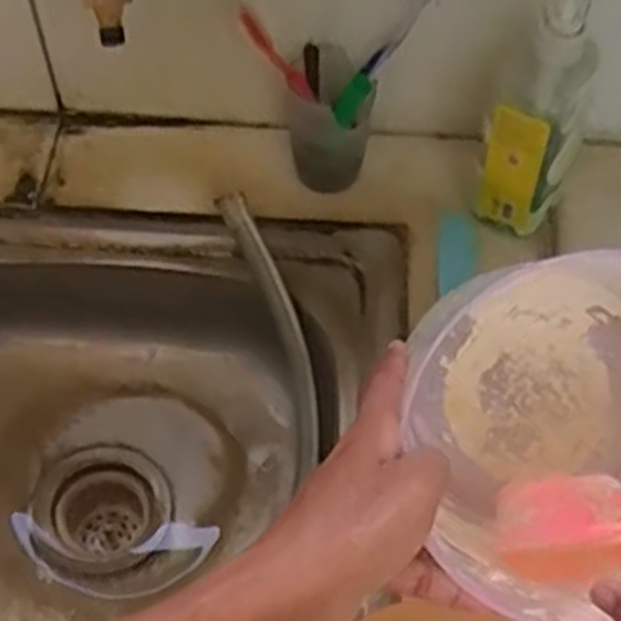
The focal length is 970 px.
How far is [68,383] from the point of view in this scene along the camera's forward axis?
31.02 inches

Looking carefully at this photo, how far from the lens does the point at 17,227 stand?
2.452 ft

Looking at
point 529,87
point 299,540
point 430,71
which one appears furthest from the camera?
point 430,71

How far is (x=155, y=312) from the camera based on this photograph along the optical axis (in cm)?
76.9

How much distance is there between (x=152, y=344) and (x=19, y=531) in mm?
184

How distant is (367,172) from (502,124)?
14.2 cm

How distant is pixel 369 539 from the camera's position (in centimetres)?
35.3

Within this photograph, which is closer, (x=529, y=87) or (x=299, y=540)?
(x=299, y=540)

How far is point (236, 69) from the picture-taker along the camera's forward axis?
756 millimetres

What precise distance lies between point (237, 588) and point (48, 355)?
48.0 cm

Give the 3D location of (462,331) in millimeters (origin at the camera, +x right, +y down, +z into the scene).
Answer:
(84, 12, 541)

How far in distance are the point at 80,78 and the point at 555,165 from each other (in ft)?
1.221

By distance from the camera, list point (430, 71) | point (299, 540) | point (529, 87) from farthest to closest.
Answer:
point (430, 71)
point (529, 87)
point (299, 540)

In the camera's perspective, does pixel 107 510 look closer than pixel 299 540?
No

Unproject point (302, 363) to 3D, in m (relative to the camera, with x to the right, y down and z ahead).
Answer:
(-0.006, 0.040, 0.722)

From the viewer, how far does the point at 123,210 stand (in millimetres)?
759

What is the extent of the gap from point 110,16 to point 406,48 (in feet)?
0.786

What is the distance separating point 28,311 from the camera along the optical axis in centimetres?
75.2

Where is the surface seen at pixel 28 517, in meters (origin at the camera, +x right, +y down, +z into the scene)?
(-0.217, 0.159, 0.720)

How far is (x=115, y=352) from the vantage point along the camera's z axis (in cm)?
78.8

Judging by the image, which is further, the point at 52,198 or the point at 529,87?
the point at 52,198

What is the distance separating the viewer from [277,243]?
0.728 meters

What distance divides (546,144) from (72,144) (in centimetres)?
36.9
